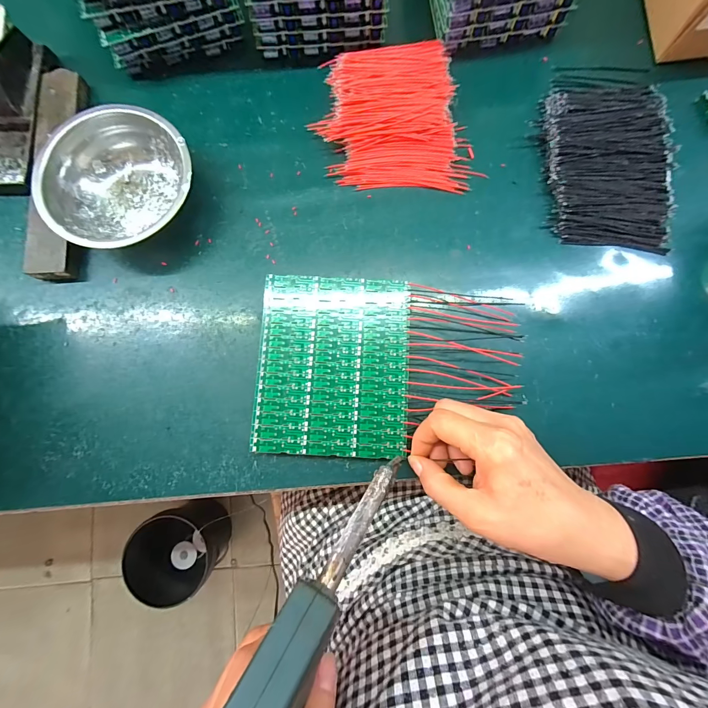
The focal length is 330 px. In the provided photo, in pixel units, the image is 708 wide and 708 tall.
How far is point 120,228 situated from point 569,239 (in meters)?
0.418

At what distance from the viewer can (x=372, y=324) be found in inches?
11.09

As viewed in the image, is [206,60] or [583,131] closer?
[583,131]

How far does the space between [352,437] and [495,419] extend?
0.356 feet

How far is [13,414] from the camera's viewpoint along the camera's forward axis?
0.934ft

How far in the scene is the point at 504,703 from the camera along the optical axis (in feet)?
0.546

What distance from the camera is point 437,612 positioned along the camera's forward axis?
0.229 metres

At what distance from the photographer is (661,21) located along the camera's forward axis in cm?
31.2

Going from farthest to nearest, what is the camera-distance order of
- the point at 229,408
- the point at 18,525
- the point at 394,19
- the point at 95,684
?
the point at 18,525 → the point at 95,684 → the point at 394,19 → the point at 229,408

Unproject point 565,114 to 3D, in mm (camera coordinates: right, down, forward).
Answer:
(192, -217, 298)

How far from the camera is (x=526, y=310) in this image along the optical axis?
0.293m

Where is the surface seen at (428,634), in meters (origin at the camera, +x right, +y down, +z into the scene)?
(0.049, 0.184, 0.215)

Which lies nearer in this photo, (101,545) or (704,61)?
(704,61)

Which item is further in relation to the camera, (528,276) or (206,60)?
(206,60)

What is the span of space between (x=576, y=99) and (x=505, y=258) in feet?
0.531

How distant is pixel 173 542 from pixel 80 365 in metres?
0.763

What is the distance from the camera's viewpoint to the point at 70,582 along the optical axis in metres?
0.868

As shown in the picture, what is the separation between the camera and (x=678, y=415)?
0.278 meters

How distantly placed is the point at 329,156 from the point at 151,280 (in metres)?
0.205

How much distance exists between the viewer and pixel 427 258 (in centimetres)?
30.3

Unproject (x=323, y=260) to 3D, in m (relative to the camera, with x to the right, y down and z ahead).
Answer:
(-0.029, -0.086, 0.304)

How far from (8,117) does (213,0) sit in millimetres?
222

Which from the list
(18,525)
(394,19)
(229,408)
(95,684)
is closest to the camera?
(229,408)
